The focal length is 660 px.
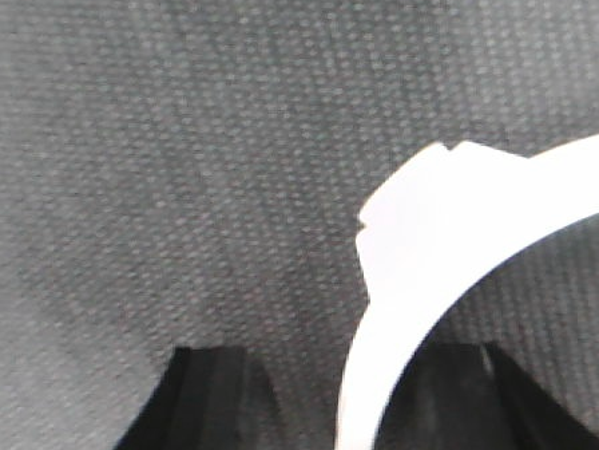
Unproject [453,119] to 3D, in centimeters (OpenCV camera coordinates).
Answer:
(2.4, -1.6, 10.2)

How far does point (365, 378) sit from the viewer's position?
0.315 ft

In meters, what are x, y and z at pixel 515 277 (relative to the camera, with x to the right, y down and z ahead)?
(0.036, 0.009, 0.108)

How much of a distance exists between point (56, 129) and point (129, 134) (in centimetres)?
1.2

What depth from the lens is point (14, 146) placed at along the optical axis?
0.354 feet

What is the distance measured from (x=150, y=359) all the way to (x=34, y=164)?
0.125 feet

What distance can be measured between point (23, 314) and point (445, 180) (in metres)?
0.075

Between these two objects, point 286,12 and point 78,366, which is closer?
point 286,12

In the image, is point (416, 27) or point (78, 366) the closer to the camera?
point (416, 27)

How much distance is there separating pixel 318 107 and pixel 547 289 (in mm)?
48

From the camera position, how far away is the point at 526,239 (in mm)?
88

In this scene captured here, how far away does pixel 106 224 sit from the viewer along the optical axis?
111 mm

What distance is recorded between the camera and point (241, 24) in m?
0.098

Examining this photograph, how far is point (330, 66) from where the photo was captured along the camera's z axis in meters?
0.099

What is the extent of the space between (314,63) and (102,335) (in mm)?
59

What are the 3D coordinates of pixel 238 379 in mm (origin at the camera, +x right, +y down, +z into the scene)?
(-9, 23, 100)

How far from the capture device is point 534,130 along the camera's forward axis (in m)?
0.101

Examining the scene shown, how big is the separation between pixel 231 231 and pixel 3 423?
0.185ft

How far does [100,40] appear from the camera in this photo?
0.332 feet

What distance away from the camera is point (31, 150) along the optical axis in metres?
0.108
